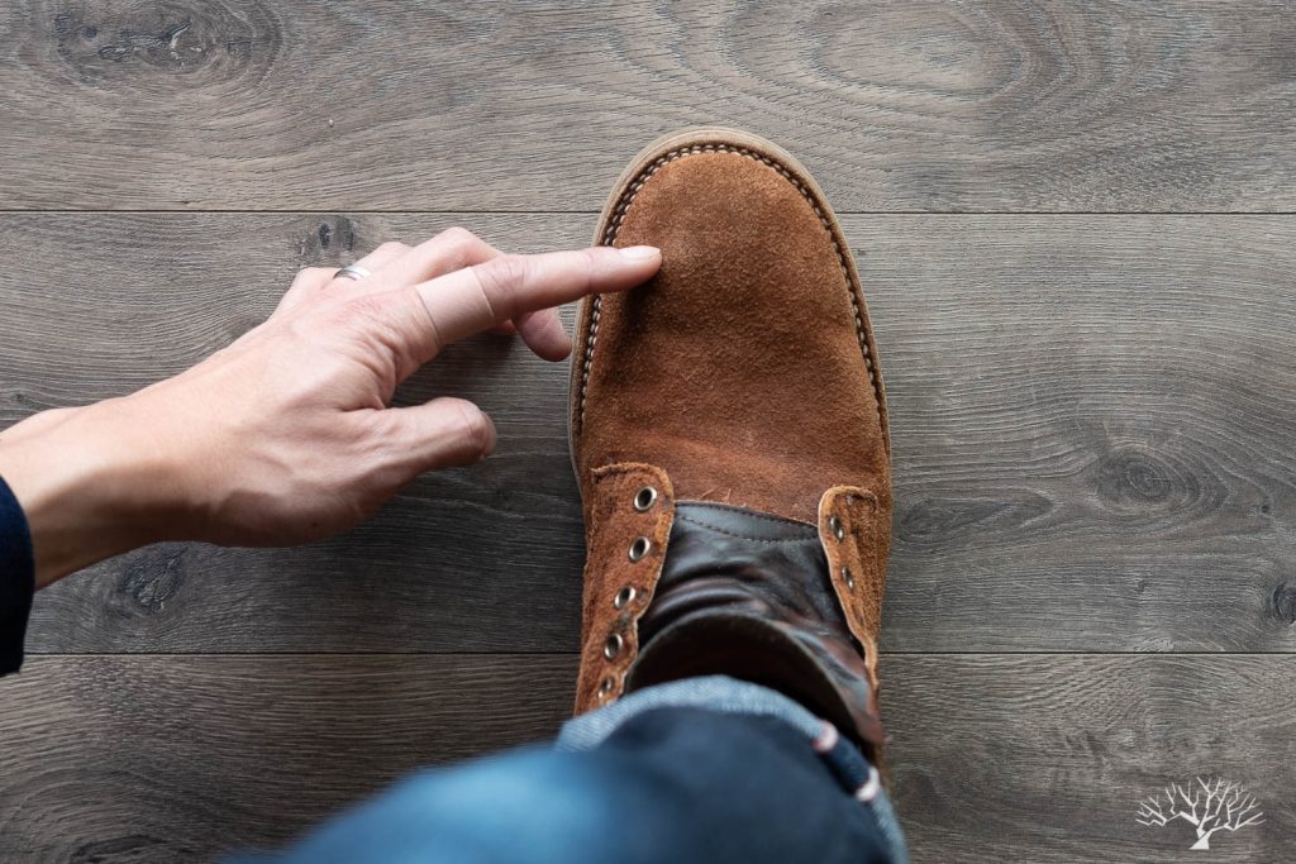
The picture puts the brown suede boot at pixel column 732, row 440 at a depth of 16.2 inches.
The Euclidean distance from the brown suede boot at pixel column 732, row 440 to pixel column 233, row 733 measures 8.4 inches.
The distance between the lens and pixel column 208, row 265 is 17.0 inches.
